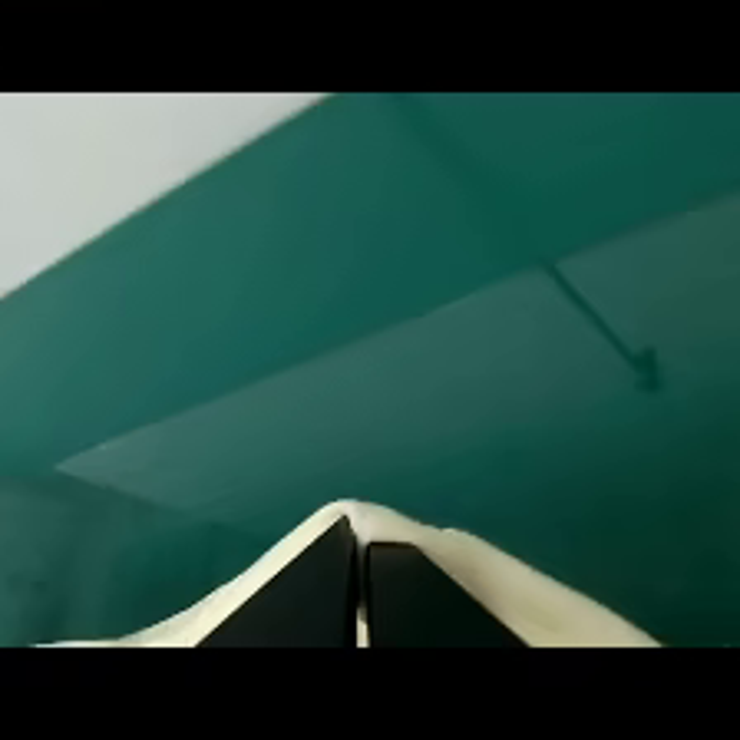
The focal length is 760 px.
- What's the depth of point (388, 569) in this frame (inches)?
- 5.3 in
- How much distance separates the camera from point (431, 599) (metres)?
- 0.120 m
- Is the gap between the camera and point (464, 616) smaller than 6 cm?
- no
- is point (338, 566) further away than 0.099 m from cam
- yes
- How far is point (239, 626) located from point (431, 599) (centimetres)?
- 3.1 cm
